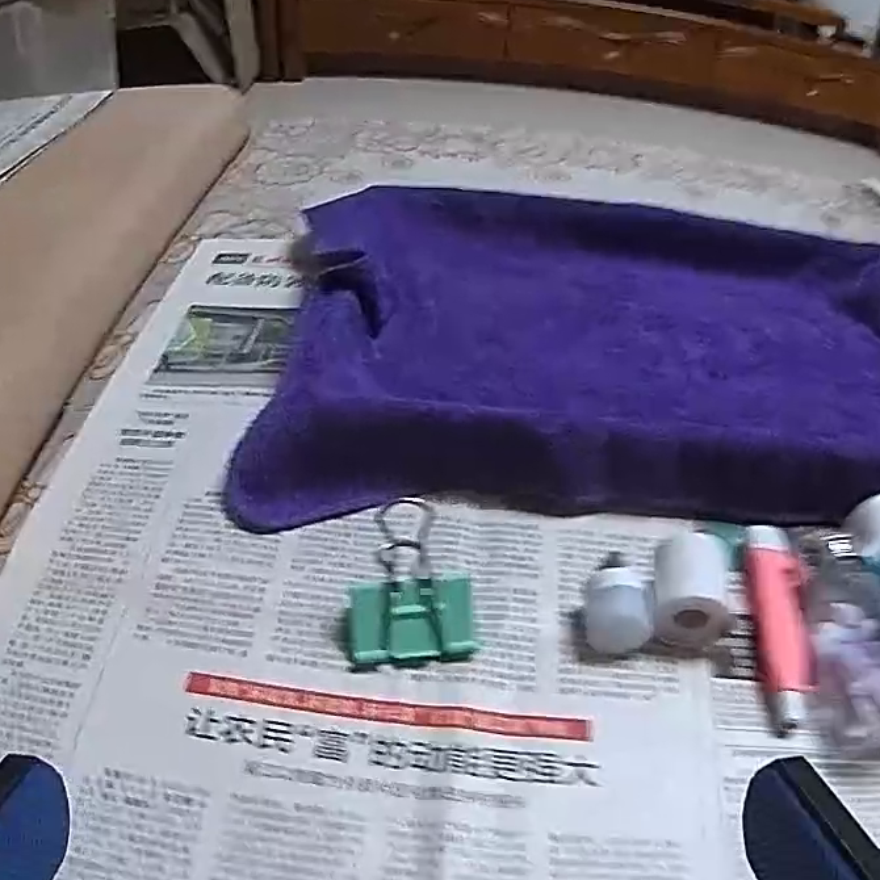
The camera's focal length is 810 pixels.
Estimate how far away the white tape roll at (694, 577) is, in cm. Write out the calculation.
Physical size: about 4.2 cm
Edges: (693, 529), (693, 649)
Apparent size = 649 - 529 = 120 px
Depth = focal length * physical size / apparent size = 810 * 4.2 / 120 = 28.4 cm
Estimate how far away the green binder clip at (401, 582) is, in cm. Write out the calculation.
Physical size: about 3.8 cm
Edges: (350, 589), (464, 575)
Apparent size = sqrt((464 - 350)^2 + (589 - 575)^2) = 115 px
Depth = focal length * physical size / apparent size = 810 * 3.8 / 115 = 26.8 cm
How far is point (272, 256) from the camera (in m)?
0.455
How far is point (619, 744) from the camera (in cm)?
25.0
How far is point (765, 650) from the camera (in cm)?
26.4
